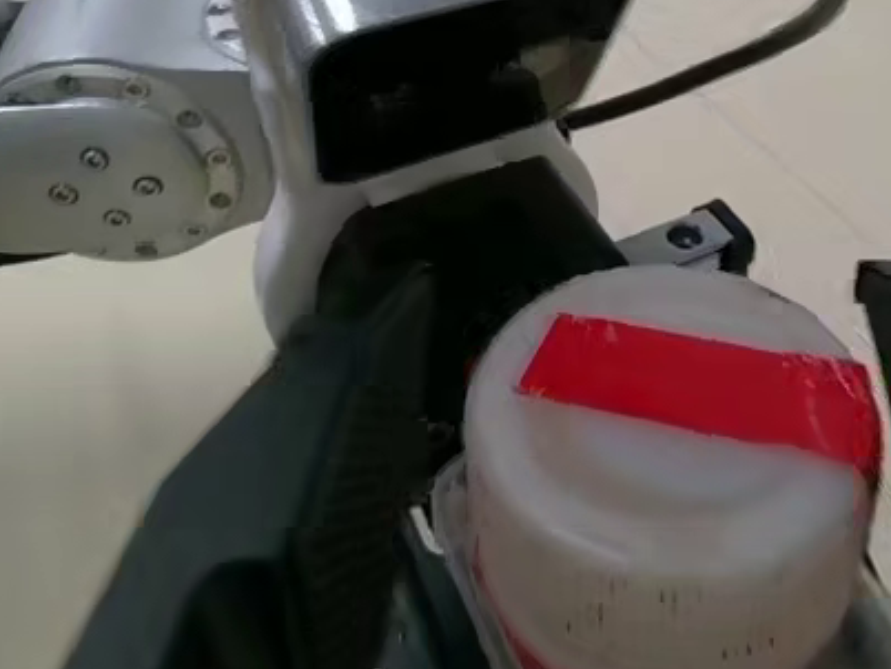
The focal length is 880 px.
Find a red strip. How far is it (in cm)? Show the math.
Pixel: (803, 402)
Edge pixels: (544, 340), (879, 427)
Size in the image = sqrt((879 - 544)^2 + (427 - 340)^2) = 346 px
Physical size: about 3.3 cm
Distance from the camera = focal length * physical size / size in the image = 880 * 3.3 / 346 = 8.4 cm
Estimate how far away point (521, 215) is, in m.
0.13
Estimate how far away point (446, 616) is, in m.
0.10
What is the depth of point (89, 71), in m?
0.17
